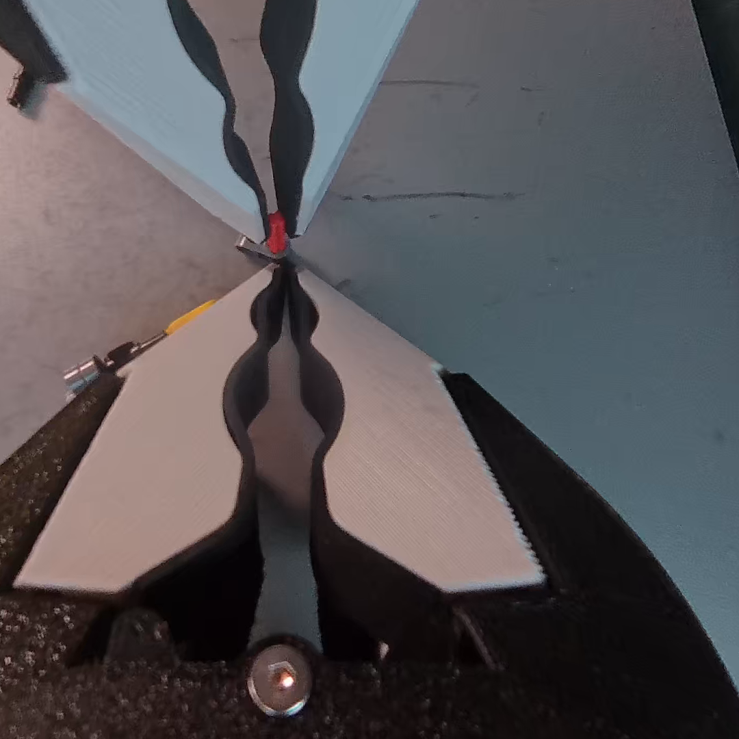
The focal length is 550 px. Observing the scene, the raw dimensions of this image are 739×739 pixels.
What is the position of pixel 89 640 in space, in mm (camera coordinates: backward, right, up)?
(-58, -31, -29)

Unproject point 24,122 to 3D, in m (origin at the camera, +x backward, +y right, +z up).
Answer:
(-0.150, -0.107, 0.076)

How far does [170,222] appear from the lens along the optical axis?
15.1 cm

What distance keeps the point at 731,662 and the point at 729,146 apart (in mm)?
136

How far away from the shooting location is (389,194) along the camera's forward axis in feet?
0.519

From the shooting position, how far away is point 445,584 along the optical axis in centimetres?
6.8

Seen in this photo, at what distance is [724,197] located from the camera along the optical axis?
0.548 ft

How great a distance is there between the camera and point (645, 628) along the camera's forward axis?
2.66 inches

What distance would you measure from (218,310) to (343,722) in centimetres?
7.9

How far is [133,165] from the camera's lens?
0.152 meters

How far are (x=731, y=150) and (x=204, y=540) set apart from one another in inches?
7.09

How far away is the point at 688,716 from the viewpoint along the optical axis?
6.1 centimetres

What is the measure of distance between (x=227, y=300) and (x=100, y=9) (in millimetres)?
57

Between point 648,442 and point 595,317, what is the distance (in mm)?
34

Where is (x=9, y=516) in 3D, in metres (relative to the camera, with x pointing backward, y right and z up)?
(-0.067, -0.047, -0.019)

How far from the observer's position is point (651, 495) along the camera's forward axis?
0.153m

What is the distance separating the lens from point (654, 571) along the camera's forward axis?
0.074m
